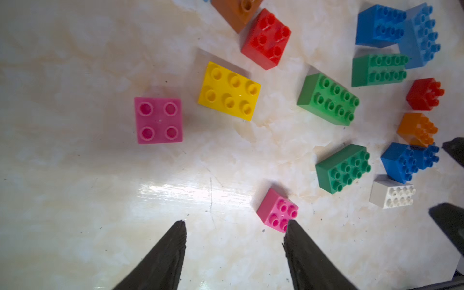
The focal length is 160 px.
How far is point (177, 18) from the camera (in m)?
0.125
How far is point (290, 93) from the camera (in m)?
0.170
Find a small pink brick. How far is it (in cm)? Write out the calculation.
Location: (278, 209)
Edge pixels: (268, 225), (285, 198)
Span in the image = √((285 - 268)² + (225 - 198)²) = 32 px
Physical span ≈ 3.2 cm
Distance = focal length · physical span / span in the image = 160 · 3.2 / 32 = 16.0 cm
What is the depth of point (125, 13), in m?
0.114
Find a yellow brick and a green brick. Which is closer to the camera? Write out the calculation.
Yellow brick: at (229, 94), depth ≈ 12.8 cm
Green brick: at (344, 167), depth ≈ 18.4 cm
Depths: 12.8 < 18.4
Answer: yellow brick
